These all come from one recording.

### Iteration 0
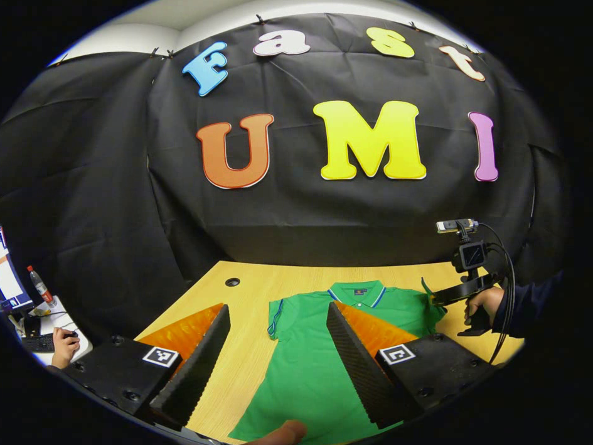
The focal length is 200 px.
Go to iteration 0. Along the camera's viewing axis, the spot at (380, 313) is 43.8 centimetres out.
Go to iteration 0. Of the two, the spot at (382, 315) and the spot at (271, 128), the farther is the spot at (271, 128).

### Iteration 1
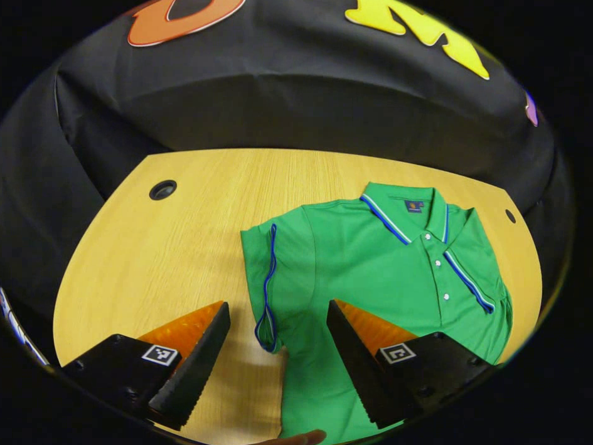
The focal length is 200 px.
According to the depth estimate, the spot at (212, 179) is 30.6 centimetres from the camera.
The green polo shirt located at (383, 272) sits 20.8 centimetres from the camera.
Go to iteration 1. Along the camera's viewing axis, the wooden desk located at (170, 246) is 21.6 centimetres out.
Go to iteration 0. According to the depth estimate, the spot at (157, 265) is 69.2 centimetres from the camera.
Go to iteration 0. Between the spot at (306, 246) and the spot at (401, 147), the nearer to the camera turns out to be the spot at (401, 147).
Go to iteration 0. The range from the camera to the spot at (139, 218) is 62.5 centimetres.
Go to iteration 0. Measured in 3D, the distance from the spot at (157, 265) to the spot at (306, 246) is 63.9 centimetres.
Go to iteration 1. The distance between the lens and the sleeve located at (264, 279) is 19.5 centimetres.
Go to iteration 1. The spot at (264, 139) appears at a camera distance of 35.7 centimetres.
